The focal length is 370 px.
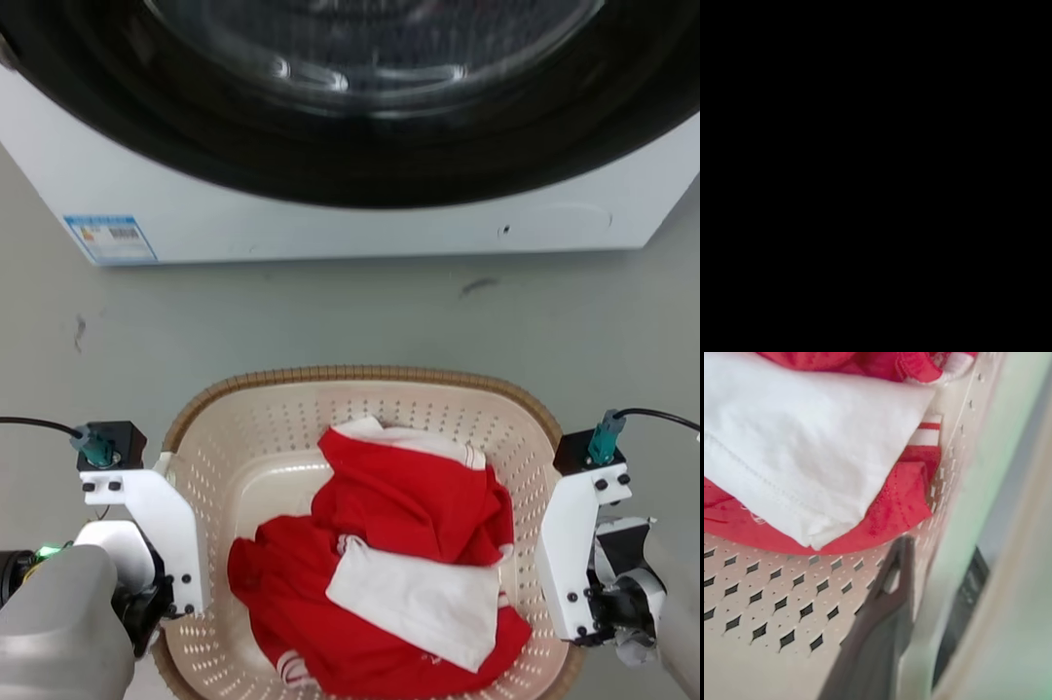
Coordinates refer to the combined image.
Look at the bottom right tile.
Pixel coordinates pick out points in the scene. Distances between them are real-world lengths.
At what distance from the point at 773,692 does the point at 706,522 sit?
5.32 inches

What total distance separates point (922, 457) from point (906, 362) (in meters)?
0.062

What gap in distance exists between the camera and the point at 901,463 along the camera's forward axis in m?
0.245

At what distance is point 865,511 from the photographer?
253 millimetres

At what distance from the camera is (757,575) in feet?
0.829

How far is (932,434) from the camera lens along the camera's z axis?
0.805 ft

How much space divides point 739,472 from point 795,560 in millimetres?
69

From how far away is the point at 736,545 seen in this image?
0.892ft

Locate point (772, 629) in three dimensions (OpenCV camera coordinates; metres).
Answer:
(-0.061, 0.060, 0.224)

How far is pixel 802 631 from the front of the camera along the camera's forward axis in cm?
22.3

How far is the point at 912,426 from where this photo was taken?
0.753 feet

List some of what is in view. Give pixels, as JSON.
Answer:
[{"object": "pale handle", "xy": [1047, 558]}]

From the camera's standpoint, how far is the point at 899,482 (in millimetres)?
243

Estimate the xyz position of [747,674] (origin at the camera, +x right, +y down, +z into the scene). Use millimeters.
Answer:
(-68, 78, 201)
